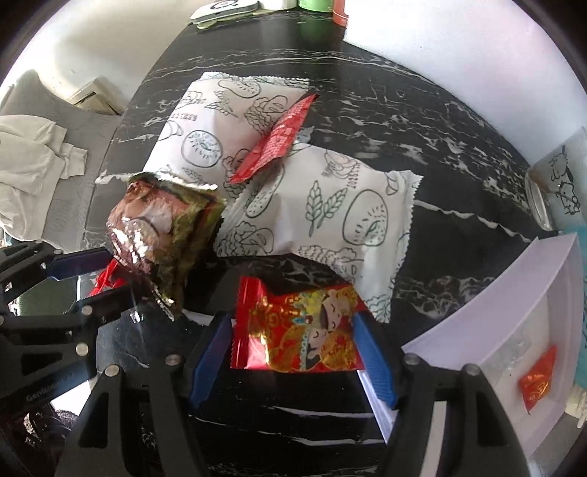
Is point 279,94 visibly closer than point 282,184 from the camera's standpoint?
No

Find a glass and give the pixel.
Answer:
[557, 187]

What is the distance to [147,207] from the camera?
0.265 ft

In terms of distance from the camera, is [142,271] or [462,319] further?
[462,319]

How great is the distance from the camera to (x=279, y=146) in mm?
94

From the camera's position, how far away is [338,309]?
11.7 cm

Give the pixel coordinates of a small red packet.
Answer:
[537,382]

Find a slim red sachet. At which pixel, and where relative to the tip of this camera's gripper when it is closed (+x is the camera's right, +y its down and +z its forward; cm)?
[278,139], offset (-0.8, -9.0, -3.1)

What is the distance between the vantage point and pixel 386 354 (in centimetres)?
7.7

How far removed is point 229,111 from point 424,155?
138 millimetres

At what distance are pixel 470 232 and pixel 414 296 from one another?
70 mm

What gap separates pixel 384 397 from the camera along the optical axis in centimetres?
6.5

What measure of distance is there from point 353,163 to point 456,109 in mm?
167

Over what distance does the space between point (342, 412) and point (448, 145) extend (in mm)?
219

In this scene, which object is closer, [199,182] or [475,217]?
[199,182]

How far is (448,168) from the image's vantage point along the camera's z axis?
0.135 m

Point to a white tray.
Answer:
(488,293)

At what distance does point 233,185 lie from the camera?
0.111 m

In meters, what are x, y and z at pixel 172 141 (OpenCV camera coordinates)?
(-0.069, -0.064, 0.105)

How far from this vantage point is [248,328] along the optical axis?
0.112 meters

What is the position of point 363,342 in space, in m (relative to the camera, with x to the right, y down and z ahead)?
(0.033, 0.043, 0.097)
